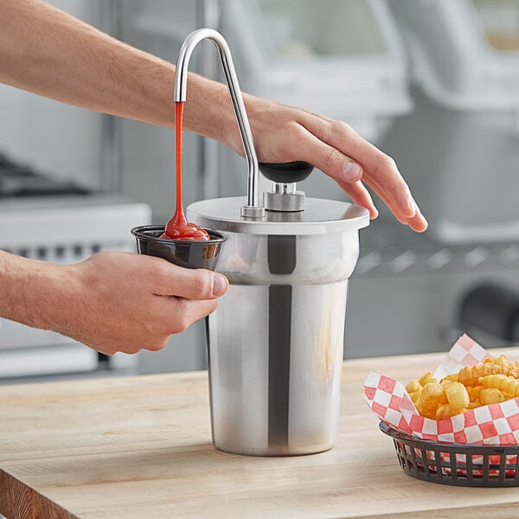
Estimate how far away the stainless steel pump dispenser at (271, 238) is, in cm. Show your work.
Endpoints: (218, 31), (236, 454)
Actual span ≈ 35.6 cm
Span in pixels = sqrt((236 - 218)^2 + (454 - 31)^2) = 423 px
Focal length ≈ 2340 px
Distance = focal length * actual span / span in pixels = 2340 * 35.6 / 423 = 196.9 cm
